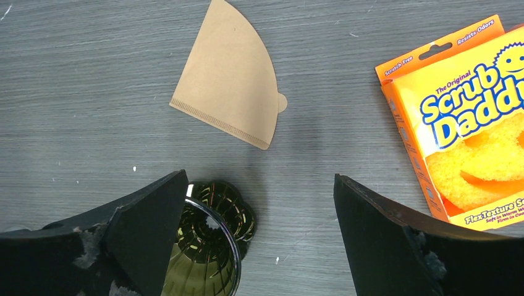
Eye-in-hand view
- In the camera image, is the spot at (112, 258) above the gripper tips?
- Nope.
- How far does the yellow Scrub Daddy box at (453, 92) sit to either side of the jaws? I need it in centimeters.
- It's 14.3 centimeters to the right.
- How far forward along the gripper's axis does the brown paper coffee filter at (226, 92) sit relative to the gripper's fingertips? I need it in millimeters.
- About 134 millimeters, forward only.
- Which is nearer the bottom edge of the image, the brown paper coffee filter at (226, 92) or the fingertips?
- The fingertips are nearer the bottom of the image than the brown paper coffee filter at (226, 92).
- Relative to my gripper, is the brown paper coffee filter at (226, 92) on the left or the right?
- For the brown paper coffee filter at (226, 92), it's left.
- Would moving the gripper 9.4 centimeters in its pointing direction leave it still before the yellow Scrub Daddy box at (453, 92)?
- Nope
